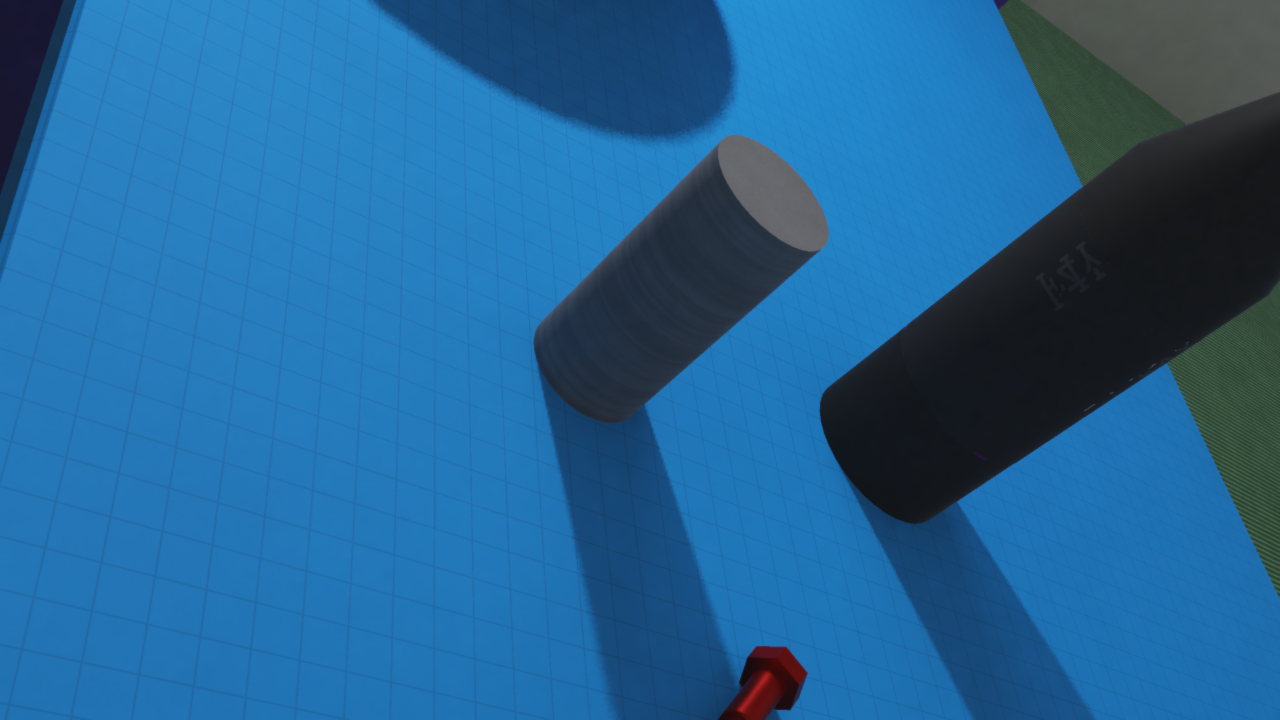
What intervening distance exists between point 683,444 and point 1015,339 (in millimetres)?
109

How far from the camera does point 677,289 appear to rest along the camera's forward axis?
344mm

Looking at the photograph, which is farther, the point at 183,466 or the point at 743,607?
the point at 743,607

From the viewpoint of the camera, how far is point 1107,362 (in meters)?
0.40

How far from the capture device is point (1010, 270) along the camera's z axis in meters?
0.41

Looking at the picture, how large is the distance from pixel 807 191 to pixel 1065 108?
3.23 meters

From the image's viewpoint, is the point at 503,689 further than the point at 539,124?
No

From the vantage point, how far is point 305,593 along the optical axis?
0.28 m

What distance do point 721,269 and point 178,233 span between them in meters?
0.14

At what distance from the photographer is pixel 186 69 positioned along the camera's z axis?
35.3cm

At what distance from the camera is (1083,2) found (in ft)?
12.36

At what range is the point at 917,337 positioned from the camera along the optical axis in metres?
0.43

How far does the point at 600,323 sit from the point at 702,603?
8.3cm

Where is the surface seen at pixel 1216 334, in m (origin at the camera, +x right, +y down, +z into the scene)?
(1.352, -0.060, 3.038)

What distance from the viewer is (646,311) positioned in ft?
1.15

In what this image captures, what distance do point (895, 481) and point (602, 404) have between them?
0.402 feet

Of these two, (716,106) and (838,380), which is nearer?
(838,380)

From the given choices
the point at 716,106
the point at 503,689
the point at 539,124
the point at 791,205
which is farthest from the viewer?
the point at 716,106

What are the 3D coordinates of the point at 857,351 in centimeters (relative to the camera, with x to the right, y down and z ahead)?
(8.5, -0.3, 50.6)

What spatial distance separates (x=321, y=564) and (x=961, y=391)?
22.1 cm

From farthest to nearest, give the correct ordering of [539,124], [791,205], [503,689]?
[539,124] → [791,205] → [503,689]

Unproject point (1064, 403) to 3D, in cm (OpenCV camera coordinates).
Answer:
(13.4, 1.4, 41.0)

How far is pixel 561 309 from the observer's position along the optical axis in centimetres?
37.4
